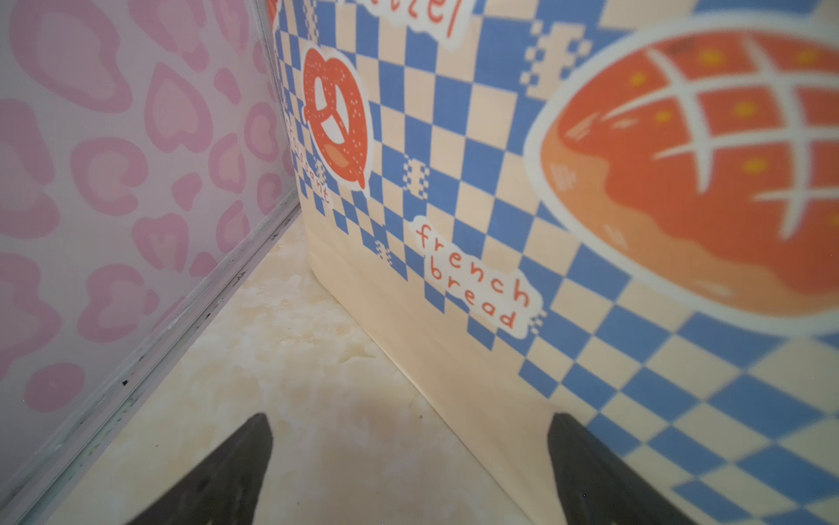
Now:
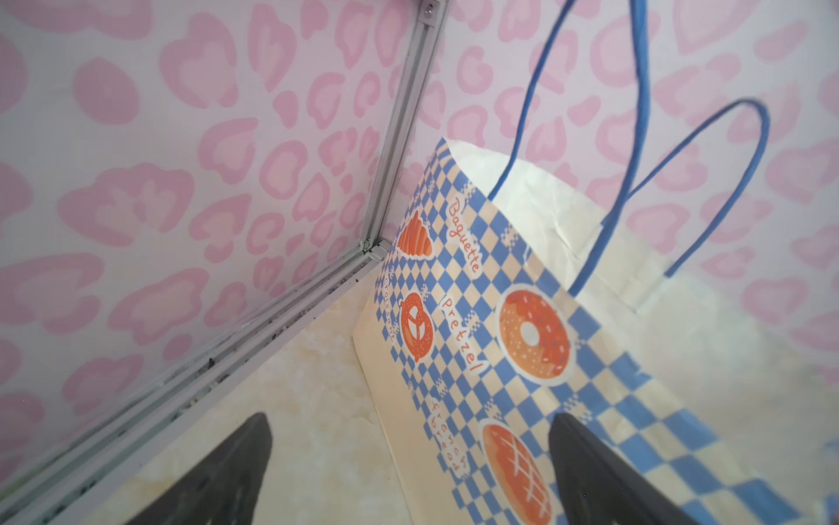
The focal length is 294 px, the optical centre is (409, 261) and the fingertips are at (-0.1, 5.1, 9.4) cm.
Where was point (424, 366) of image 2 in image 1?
[376, 175]
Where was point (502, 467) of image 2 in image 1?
[635, 214]
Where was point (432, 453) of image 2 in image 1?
[457, 328]
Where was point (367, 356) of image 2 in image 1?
[329, 275]
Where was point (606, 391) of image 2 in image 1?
out of view
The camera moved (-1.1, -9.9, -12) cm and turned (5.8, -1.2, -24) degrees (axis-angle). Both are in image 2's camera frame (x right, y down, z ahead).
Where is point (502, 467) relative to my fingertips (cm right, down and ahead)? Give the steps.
Same point in image 1: (635, 214)
Lens distortion: small
Corrected for the turn = (635, 214) rotated by (-5.8, 1.2, 24) degrees = (639, 342)
Parallax in x = 639 - 502 = 137 px
Pixels from centre = 639 - 409 = 230 px
Depth = (focal length · move right - pixels from centre · move ahead) / parallax = (294 · (-1.1) - 230 · (-12)) / 137 = (-323.4 - (-2760)) / 137 = 2436.6 / 137 = 17.8 cm
Right of the camera ≈ 5.7 cm
Down from the camera ≈ 11.7 cm
From the fingertips = (right, down, depth) - fingertips = (5.7, 11.7, 17.8) - (-0.1, 5.1, 9.4) = (5.8, 6.6, 8.4) cm
Is that point where the fingertips would close? no
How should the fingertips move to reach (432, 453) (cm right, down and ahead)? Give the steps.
Same point in image 1: (457, 328)
Lens distortion: small, but non-square pixels can throw off triangulation
Estimated depth ≈ 24.3 cm
Right of the camera ≈ 1.9 cm
Down from the camera ≈ 14.8 cm
From the fingertips = (right, down, depth) - fingertips = (1.9, 14.8, 24.3) - (-0.1, 5.1, 9.4) = (2.0, 9.7, 14.9) cm
Is that point where the fingertips would close? no
